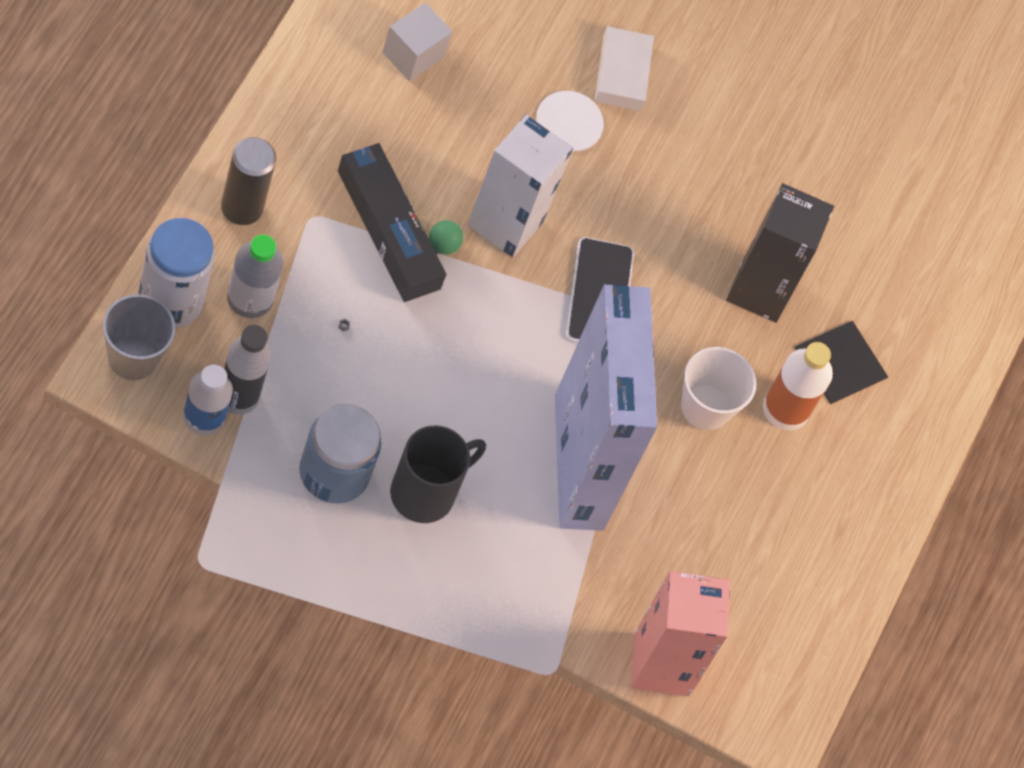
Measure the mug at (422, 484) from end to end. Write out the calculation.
True size ~ 12.1 cm
Endpoints: (404, 516), (454, 431)
Size in pixels = sqrt((454 - 404)**2 + (516 - 431)**2) = 99 px
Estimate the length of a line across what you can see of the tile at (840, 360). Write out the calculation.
True size ~ 8.5 cm
Endpoints: (823, 333), (859, 390)
Size in pixels = sqrt((859 - 823)**2 + (390 - 333)**2) = 67 px
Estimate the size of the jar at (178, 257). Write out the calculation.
True size ~ 11.1 cm
Endpoints: (167, 307), (188, 219)
Size in pixels = sqrt((188 - 167)**2 + (307 - 219)**2) = 90 px
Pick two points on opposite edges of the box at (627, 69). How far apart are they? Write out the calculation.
True size ~ 6.4 cm
Endpoints: (599, 65), (648, 72)
Size in pixels = sqrt((648 - 599)**2 + (72 - 65)**2) = 49 px
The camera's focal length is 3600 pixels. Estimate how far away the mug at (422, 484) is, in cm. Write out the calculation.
Depth = focal length * true size / size in pixels = 3600 * 12.1 / 99 = 440.0 cm
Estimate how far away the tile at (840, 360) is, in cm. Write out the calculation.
Depth = focal length * true size / size in pixels = 3600 * 8.5 / 67 = 456.7 cm
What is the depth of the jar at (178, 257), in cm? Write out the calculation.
Depth = focal length * true size / size in pixels = 3600 * 11.1 / 90 = 444.0 cm
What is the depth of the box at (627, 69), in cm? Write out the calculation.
Depth = focal length * true size / size in pixels = 3600 * 6.4 / 49 = 470.2 cm
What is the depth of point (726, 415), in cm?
433.6
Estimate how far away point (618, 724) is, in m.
5.05
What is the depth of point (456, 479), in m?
4.18
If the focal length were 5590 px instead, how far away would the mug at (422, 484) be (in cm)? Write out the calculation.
Depth = focal length * true size / size in pixels = 5590 * 12.1 / 99 = 683.2 cm
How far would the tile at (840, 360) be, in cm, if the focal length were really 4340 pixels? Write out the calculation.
Depth = focal length * true size / size in pixels = 4340 * 8.5 / 67 = 550.6 cm
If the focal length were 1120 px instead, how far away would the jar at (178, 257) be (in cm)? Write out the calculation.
Depth = focal length * true size / size in pixels = 1120 * 11.1 / 90 = 138.1 cm
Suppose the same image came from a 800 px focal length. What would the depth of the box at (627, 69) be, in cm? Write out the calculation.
Depth = focal length * true size / size in pixels = 800 * 6.4 / 49 = 104.5 cm
